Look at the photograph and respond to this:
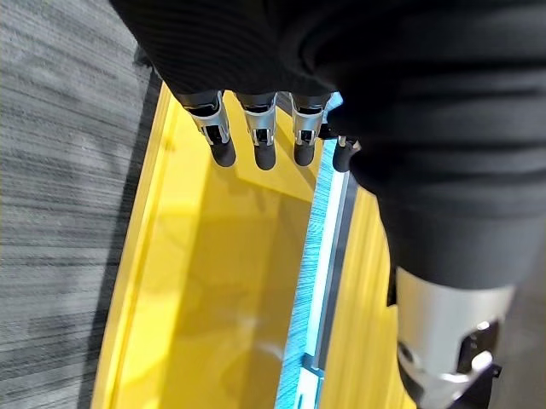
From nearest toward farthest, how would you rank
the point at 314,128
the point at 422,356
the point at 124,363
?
1. the point at 422,356
2. the point at 314,128
3. the point at 124,363

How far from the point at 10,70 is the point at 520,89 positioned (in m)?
0.585

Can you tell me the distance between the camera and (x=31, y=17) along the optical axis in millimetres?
397

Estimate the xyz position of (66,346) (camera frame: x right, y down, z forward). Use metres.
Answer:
(-0.366, 0.218, 0.461)

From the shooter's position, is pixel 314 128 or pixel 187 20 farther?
pixel 314 128

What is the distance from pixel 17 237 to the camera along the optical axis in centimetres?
40.2

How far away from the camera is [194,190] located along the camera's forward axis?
42.6cm

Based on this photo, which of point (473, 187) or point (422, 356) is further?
point (422, 356)

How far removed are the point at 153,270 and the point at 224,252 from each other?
127mm

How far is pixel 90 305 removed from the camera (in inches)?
19.09

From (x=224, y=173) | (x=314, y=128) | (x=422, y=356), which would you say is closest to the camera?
(x=422, y=356)

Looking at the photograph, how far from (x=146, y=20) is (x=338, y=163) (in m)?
0.128

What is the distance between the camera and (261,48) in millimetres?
71

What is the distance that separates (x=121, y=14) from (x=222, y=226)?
0.416 meters

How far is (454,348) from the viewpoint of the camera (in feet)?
0.210

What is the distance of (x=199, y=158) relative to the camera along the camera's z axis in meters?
0.428

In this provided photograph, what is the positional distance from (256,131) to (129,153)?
0.460 meters

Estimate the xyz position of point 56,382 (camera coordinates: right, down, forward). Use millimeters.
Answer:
(-379, 277, 452)

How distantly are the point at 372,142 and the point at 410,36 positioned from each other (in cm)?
1.9

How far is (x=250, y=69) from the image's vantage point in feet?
0.267

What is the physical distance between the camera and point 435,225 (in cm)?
5.3

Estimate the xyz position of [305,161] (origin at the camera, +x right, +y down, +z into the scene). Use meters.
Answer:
(0.020, -0.045, 0.203)
